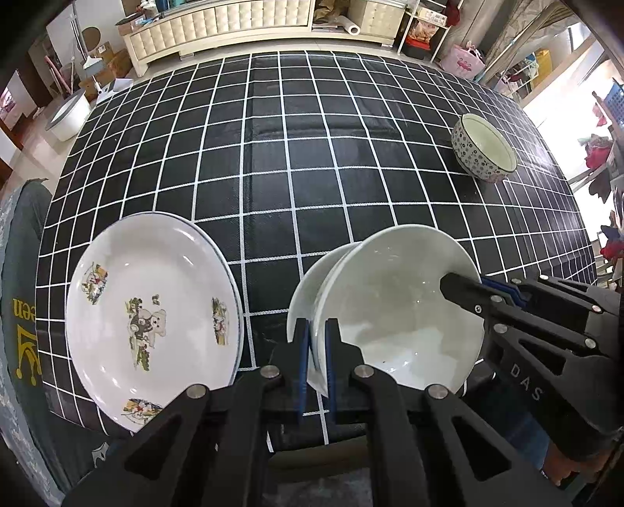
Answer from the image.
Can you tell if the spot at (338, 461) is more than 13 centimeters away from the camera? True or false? True.
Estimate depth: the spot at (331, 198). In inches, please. 9.1 inches.
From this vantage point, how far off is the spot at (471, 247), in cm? 23.7 centimeters.
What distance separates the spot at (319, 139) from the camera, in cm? 25.2 centimeters.
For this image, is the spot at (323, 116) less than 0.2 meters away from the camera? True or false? False.
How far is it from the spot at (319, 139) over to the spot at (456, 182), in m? 0.182 meters.
